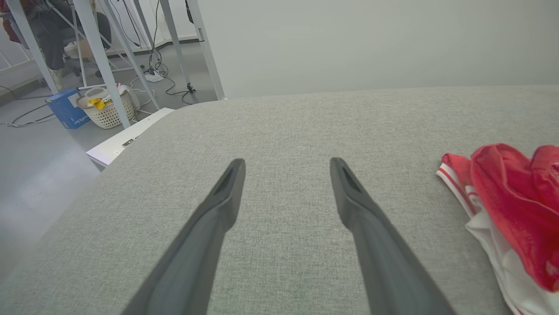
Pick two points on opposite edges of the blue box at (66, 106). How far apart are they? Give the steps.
Actual size ~ 21.0 cm
Endpoints: (60, 92), (77, 127)
Size in the image = sqrt((77 - 60)**2 + (127 - 92)**2) = 39 px
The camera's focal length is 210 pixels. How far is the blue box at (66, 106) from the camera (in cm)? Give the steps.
Distance from the camera = focal length * actual size / size in the image = 210 * 21.0 / 39 = 113.1 cm
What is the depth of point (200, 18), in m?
0.500
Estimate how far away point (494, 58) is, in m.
0.465
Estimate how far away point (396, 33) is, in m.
0.449
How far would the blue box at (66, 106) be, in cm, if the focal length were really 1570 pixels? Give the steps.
Distance from the camera = focal length * actual size / size in the image = 1570 * 21.0 / 39 = 845.4 cm
